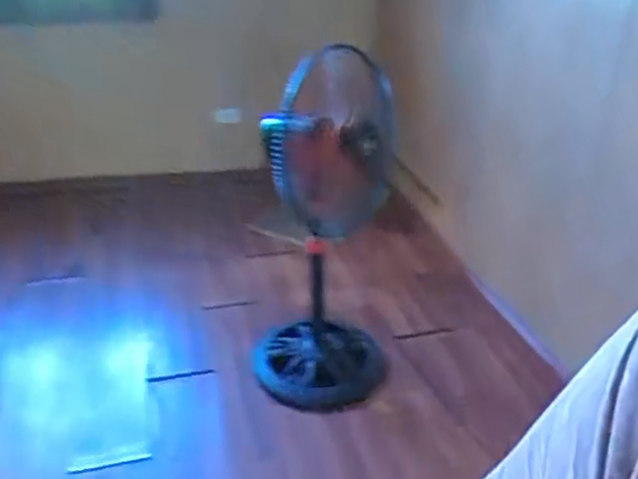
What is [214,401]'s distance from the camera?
5.853 ft

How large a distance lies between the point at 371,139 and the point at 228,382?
2.525 feet

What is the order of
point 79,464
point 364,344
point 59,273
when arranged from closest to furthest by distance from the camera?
1. point 79,464
2. point 364,344
3. point 59,273

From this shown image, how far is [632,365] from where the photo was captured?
8.63 inches

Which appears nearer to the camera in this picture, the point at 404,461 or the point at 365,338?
the point at 404,461

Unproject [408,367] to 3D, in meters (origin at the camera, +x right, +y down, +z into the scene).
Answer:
(0.275, 0.394, 1.978)

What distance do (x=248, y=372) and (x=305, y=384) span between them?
0.807 feet

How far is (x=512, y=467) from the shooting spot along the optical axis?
1.040 ft

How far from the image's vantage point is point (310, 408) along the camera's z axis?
1.759 meters

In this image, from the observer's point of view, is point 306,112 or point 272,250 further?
point 272,250

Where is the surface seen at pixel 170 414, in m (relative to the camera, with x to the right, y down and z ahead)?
(-0.395, 0.465, 1.716)

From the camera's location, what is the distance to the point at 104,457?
5.253ft

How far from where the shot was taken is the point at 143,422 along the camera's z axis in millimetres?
1677

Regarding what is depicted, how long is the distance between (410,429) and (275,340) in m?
0.468

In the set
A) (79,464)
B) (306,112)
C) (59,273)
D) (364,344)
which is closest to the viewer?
(306,112)

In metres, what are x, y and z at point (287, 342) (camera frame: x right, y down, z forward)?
(-0.093, 0.307, 1.926)

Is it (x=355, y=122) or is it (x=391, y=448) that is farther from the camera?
(x=391, y=448)

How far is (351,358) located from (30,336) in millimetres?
1155

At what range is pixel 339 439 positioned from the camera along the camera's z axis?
1702 mm

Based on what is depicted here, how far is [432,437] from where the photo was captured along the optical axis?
1735 millimetres

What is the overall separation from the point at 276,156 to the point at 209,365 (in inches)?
25.52

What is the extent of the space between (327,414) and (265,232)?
32.25 inches

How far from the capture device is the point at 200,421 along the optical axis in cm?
172.1
